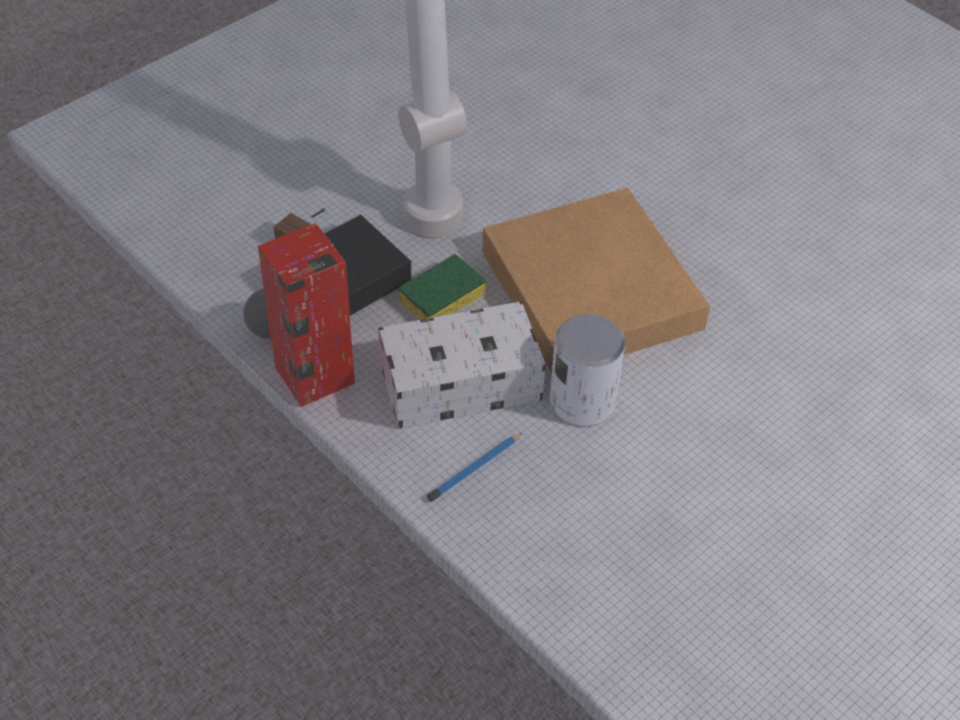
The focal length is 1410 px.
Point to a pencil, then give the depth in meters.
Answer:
[472, 468], 1.499 meters

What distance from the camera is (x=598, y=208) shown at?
1.710 metres

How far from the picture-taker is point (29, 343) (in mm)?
2635

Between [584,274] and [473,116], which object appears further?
[473,116]

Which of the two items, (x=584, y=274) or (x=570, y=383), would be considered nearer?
(x=570, y=383)

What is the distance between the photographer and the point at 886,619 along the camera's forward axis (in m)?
1.402

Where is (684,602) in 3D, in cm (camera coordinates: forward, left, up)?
(140.9, -20.5, -24.3)

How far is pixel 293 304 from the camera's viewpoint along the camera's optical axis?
1431 millimetres

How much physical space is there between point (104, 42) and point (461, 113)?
73.18 inches

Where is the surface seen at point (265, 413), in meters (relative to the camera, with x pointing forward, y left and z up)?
(2.540, 0.387, -0.097)

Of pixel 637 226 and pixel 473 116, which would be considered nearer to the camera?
pixel 637 226

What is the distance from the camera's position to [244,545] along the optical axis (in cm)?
236.0

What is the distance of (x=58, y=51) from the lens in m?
3.192

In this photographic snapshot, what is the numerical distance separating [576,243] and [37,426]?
1261 mm

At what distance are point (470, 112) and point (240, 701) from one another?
97.7 centimetres

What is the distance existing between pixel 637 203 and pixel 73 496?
120.9 centimetres

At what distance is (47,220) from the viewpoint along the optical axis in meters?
2.844

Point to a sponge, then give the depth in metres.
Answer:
(442, 289), 1.641 metres

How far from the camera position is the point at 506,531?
145.9 cm
